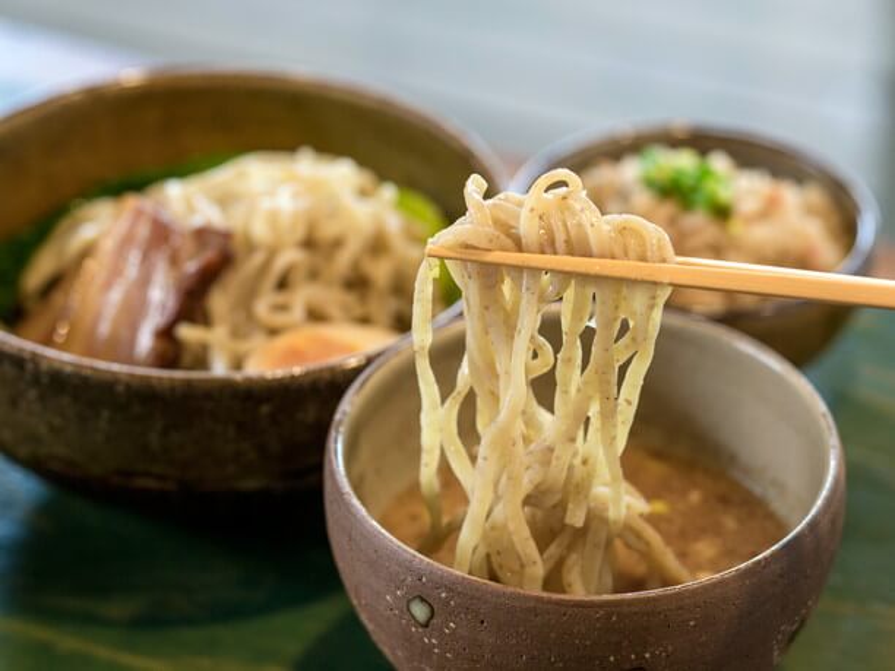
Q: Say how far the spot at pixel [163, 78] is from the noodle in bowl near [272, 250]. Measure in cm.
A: 8 centimeters
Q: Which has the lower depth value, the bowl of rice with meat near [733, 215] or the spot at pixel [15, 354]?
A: the spot at pixel [15, 354]
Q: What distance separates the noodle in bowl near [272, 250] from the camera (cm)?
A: 62 centimeters
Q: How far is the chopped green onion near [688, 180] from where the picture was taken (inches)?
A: 26 inches
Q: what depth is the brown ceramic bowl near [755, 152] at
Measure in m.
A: 0.70 meters
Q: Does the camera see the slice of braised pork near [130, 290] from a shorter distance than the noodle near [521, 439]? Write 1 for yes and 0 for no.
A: 0
